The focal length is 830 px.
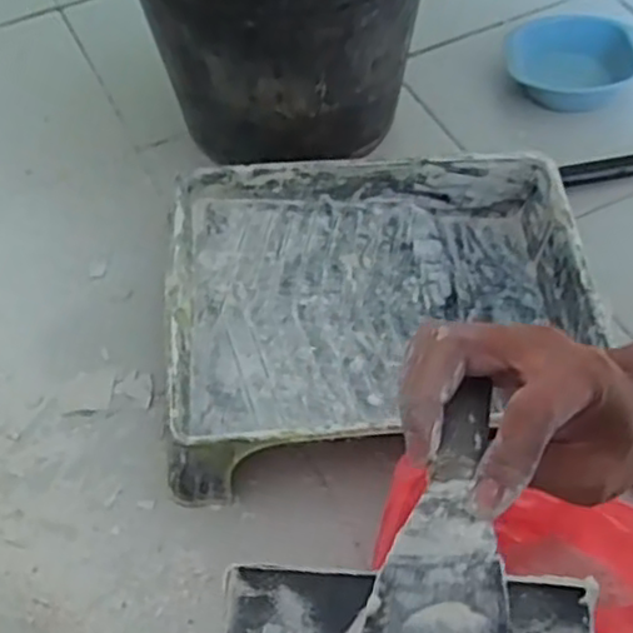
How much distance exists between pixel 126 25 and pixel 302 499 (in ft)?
2.094

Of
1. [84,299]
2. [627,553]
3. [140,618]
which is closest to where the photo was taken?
[627,553]

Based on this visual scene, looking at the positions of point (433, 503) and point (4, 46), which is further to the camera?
point (4, 46)

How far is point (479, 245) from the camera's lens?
78.8 centimetres

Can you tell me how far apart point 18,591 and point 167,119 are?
20.83 inches

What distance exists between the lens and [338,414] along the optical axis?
0.644m

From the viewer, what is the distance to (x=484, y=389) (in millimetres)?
350

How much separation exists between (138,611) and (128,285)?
307 mm

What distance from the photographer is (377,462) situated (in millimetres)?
652

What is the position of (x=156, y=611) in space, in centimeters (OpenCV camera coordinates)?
(-11.6, 21.4, 59.3)

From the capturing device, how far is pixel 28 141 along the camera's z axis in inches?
35.88

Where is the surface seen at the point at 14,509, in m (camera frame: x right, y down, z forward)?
(-0.237, 0.152, 0.644)

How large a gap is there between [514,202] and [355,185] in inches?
6.09

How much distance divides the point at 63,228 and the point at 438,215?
37.0 cm

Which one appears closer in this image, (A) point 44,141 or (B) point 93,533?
(B) point 93,533

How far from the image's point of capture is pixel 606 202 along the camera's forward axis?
2.728ft

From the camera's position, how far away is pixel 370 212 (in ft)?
2.557

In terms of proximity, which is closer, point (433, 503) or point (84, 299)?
point (433, 503)

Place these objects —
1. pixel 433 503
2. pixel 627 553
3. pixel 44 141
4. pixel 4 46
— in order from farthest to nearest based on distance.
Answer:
pixel 4 46 > pixel 44 141 > pixel 627 553 > pixel 433 503

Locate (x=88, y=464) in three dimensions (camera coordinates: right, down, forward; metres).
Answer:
(-0.184, 0.120, 0.665)

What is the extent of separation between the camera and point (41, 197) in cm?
86.3

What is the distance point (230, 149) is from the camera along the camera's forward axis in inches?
32.95

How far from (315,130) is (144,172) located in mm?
196
